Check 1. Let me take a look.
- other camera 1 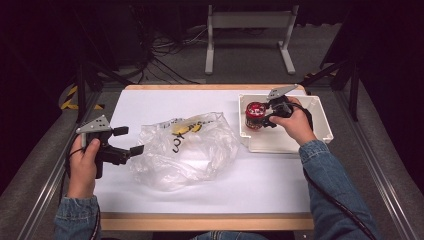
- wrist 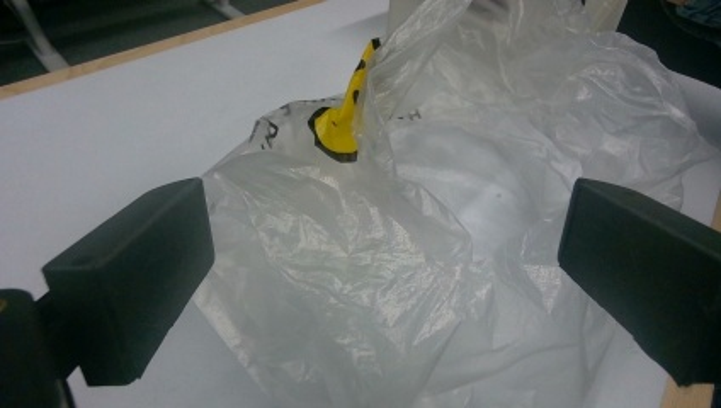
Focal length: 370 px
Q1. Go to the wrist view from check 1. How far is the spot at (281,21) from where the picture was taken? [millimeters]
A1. 465 millimeters

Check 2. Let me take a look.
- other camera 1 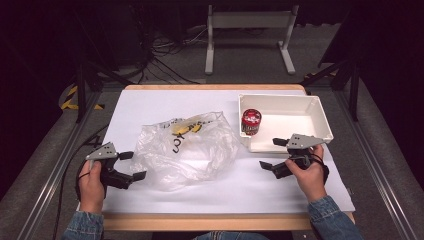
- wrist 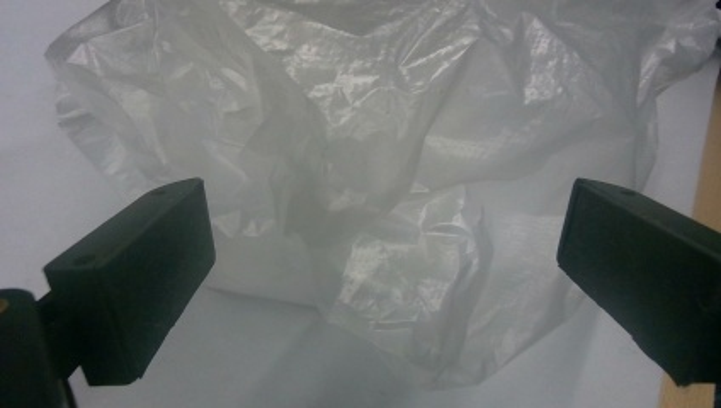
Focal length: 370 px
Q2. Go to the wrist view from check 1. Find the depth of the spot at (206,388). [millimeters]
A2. 193 millimeters

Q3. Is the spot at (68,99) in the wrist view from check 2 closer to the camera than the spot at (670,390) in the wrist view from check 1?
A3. yes

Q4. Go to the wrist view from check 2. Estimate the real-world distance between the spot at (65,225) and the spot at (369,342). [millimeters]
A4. 128 millimeters

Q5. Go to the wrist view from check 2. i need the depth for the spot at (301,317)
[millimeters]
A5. 142 millimeters

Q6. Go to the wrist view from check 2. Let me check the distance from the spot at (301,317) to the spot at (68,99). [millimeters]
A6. 155 millimeters

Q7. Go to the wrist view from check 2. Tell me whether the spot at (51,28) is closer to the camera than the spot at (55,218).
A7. no

